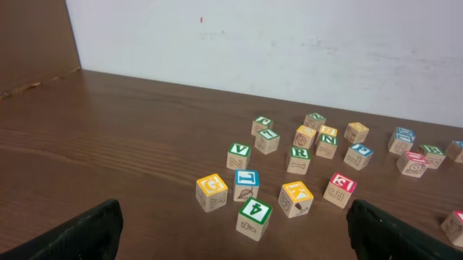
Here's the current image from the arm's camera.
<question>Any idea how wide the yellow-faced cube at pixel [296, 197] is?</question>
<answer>Approx. 0.044 m</answer>
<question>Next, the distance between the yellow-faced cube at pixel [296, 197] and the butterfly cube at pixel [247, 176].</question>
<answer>Approx. 0.067 m</answer>
